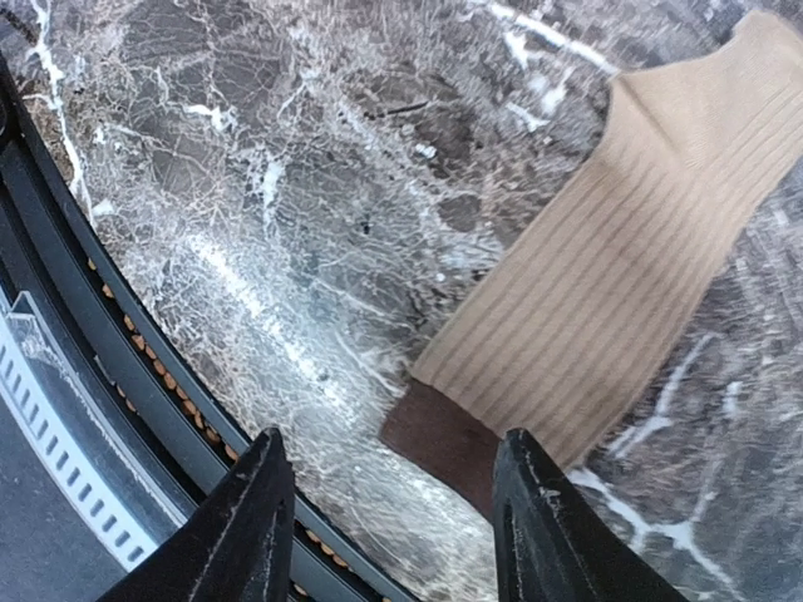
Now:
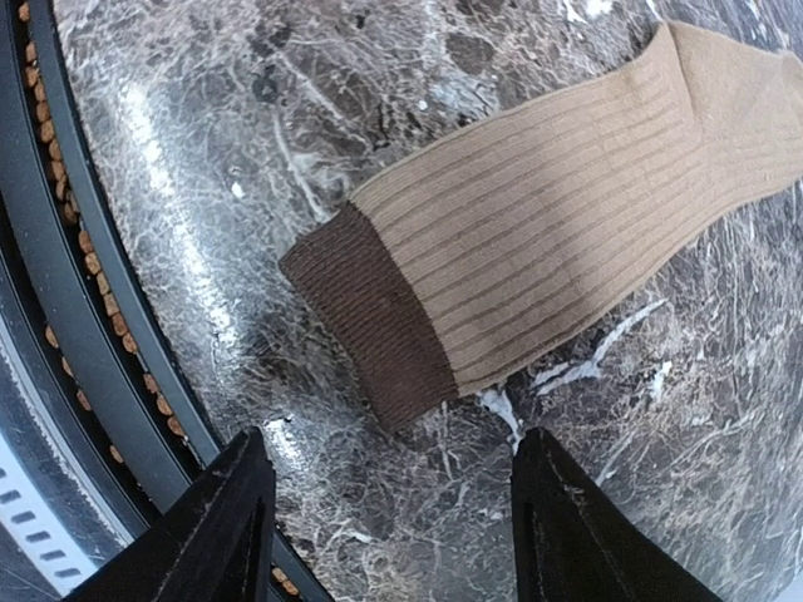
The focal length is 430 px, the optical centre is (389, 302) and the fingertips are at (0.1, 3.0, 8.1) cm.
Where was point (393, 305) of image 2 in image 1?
[472, 439]
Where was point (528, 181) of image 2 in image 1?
[546, 301]
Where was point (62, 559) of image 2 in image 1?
out of view
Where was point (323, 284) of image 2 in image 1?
[414, 443]
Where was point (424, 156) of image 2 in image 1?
[457, 322]
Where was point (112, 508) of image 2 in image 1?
out of view
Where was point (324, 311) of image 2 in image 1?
[421, 461]
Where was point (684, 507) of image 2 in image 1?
[800, 494]
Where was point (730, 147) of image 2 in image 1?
[725, 159]
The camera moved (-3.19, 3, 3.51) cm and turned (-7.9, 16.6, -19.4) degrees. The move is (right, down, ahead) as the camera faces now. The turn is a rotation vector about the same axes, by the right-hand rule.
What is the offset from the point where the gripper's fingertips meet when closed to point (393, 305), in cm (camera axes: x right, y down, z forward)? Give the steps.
In image 1: (472, 439)
Lens distortion: small
Corrected for the turn = (472, 439) rotated by (7.9, -16.6, 19.4) degrees = (309, 375)
Parallax in x = 309 - 393 = -84 px
Pixels from centre = 309 - 389 = -80 px
Depth = (focal length * move right - pixels from centre * move ahead) / parallax = (430 * (-3.19) - (-80) * 3.51) / (-84) = (-1371.7 - (-280.8)) / (-84) = -1090.9 / (-84) = 13.0 cm
Right of the camera = (x - centre x) * depth / focal length = (393 - 389) * 13.0 / 430 = 0.1 cm
Down from the camera = (y - centre y) * depth / focal length = (305 - 302) * 13.0 / 430 = 0.1 cm
Offset = (right, down, depth) - fingertips = (0.1, 0.1, 13.0) - (0.1, 3.0, 8.1) = (0.0, -2.9, 4.9) cm
If I closed now, would that point be between the fingertips? no
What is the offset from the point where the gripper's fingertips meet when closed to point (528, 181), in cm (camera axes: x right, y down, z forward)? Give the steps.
In image 1: (546, 301)
Lens distortion: small
Corrected for the turn = (546, 301) rotated by (7.9, -16.6, 19.4) degrees = (419, 273)
Parallax in x = 419 - 528 = -109 px
Pixels from centre = 419 - 389 = 30 px
Depth = (focal length * move right - pixels from centre * move ahead) / parallax = (430 * (-3.19) - 30 * 3.51) / (-109) = (-1371.7 - 105.3) / (-109) = -1477 / (-109) = 13.6 cm
Right of the camera ≈ 4.7 cm
Down from the camera ≈ -4.1 cm
Offset = (right, down, depth) - fingertips = (4.7, -4.1, 13.6) - (0.1, 3.0, 8.1) = (4.6, -7.1, 5.5) cm
If I closed now, would that point be between the fingertips? no
